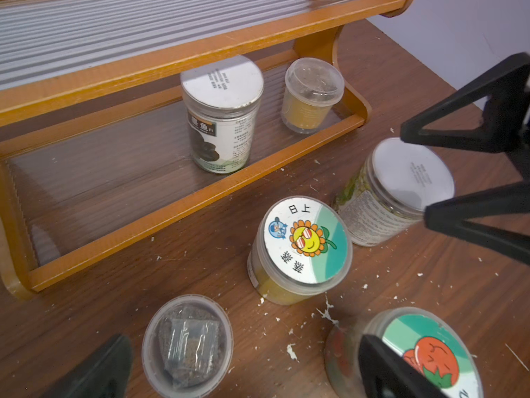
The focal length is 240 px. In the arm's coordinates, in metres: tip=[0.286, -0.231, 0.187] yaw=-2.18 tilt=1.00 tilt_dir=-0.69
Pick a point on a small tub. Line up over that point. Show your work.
Small tub: pixel (303, 249)
Spot straight below the gripper: (223, 344)
Offset right in the picture ≈ 0.063 m
Offset up in the picture ≈ 0.065 m
Picture right, in the arm's axes = (cos(yaw), sin(yaw)) = (cos(-2.18), sin(-2.18)) = (-0.572, -0.820)
Picture up, in the arm's axes = (-sin(yaw), cos(yaw)) = (0.820, -0.572)
Move = offset right × picture right + offset up × picture up = 0.063 × (-0.572, -0.820) + 0.065 × (0.820, -0.572) = (0.017, -0.089) m
New position = tip + move = (0.286, -0.231) + (0.017, -0.089) = (0.303, -0.320) m
Length of the move = √(0.017² + (-0.089)²) = 0.091 m
Lined up already (within 0.02 m)? 0.091 ≥ 0.02, so no
